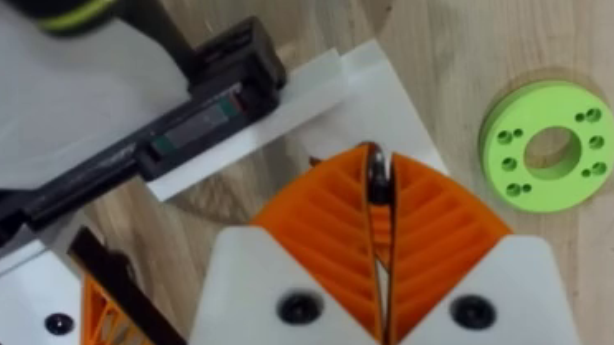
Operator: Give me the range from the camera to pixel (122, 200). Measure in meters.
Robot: ~0.416m.
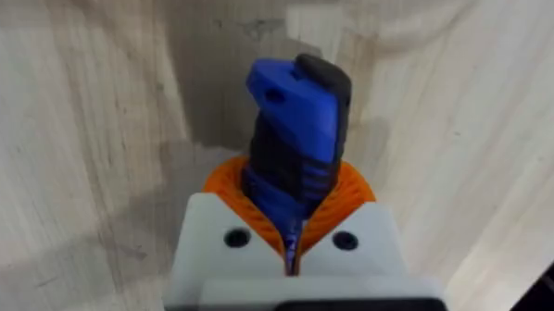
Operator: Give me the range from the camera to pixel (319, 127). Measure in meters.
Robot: ~0.144m.
